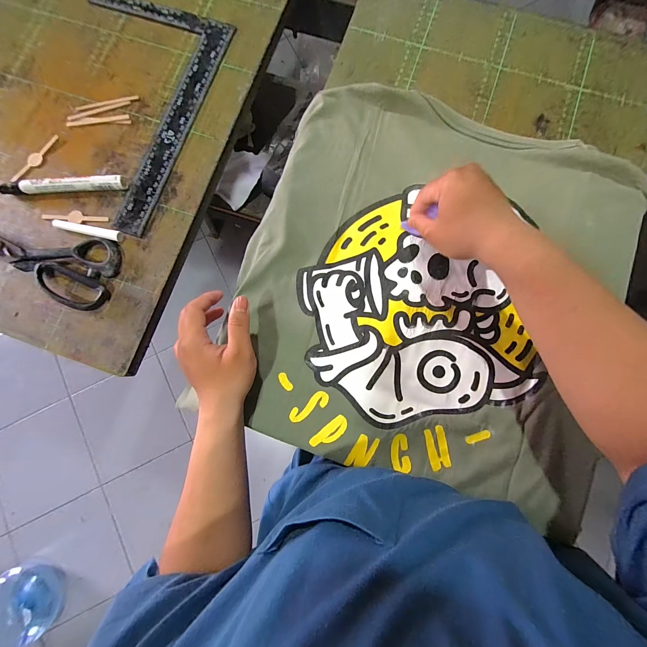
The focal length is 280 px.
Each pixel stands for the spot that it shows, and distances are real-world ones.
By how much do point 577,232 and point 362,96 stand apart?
29.4 centimetres

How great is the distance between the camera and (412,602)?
0.488 feet

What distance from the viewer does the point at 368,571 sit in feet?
0.535

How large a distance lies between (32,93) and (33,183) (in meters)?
0.148

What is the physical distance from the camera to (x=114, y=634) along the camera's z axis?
185 millimetres

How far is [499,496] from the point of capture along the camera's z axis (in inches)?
11.16

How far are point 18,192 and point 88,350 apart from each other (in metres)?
0.219

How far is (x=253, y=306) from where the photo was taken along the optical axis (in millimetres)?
315

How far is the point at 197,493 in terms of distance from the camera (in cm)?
26.5

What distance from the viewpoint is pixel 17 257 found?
32.0 centimetres

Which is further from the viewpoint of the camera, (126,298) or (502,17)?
(502,17)

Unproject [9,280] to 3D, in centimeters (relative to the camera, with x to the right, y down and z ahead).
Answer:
(-36.9, -5.0, 33.4)

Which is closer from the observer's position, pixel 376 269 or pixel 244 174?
pixel 376 269

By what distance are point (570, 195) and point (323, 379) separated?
350 millimetres

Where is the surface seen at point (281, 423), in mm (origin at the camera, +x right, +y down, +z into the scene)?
(-44, 106, 301)

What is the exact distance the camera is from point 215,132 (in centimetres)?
36.1

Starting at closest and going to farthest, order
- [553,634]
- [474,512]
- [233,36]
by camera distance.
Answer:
[553,634], [474,512], [233,36]

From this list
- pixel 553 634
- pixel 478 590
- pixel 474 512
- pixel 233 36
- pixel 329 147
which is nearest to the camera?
pixel 553 634

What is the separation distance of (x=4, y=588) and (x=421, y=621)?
193.1cm

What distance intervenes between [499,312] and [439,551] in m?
0.237

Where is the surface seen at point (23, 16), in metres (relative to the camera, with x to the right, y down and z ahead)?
(-0.406, -0.416, 0.386)

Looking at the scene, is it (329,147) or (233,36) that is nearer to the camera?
(329,147)

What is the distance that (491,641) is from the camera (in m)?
0.131
